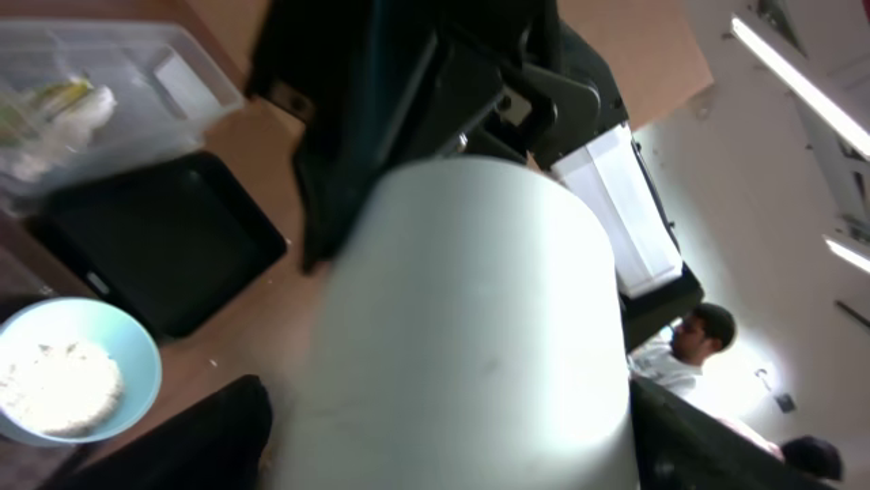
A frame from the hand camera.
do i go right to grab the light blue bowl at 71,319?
no
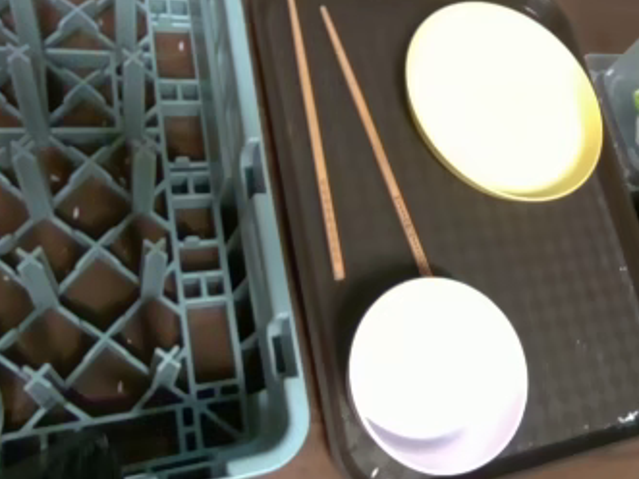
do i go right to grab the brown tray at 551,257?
yes
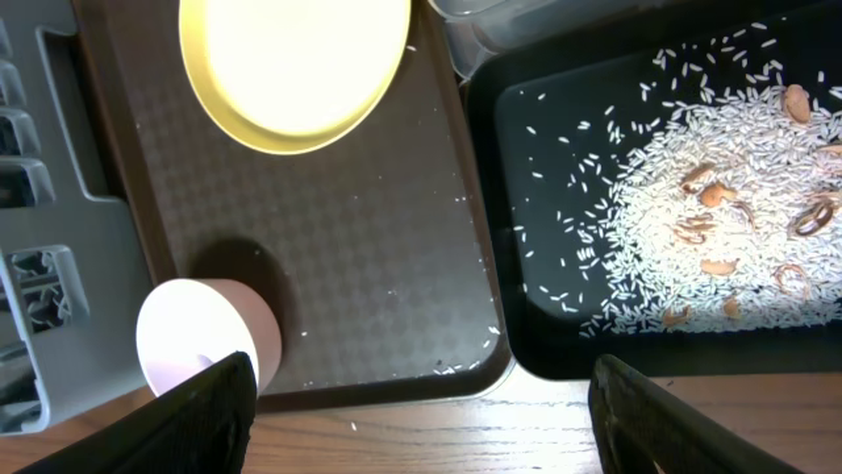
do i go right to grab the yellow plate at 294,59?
no
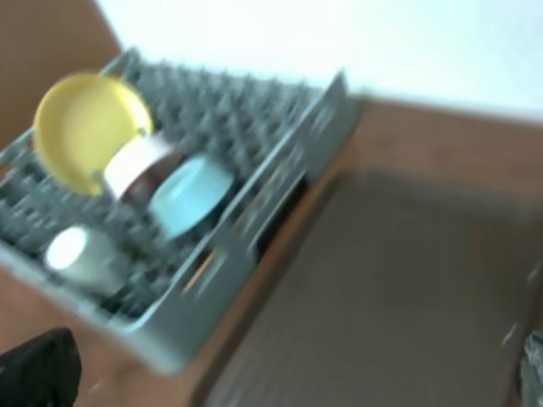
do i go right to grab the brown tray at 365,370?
yes
